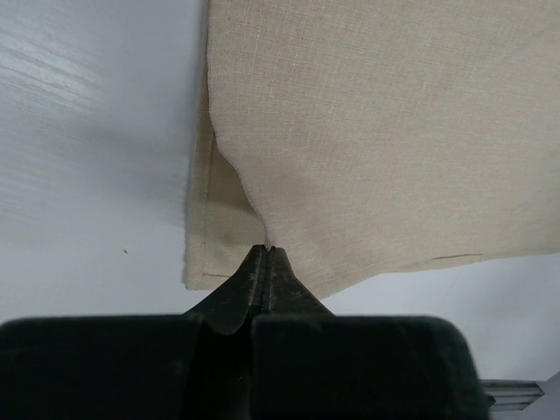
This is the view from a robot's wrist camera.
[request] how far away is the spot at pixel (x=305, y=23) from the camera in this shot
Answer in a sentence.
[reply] The spot at pixel (x=305, y=23) lies at roughly 14.8 cm from the camera.
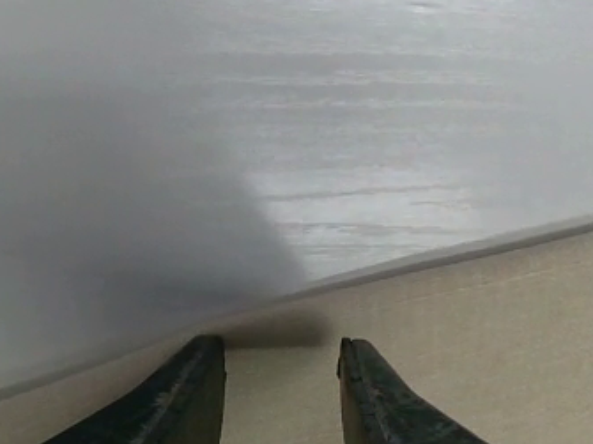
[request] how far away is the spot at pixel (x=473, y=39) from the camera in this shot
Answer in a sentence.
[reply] The spot at pixel (x=473, y=39) lies at roughly 14.6 cm from the camera.
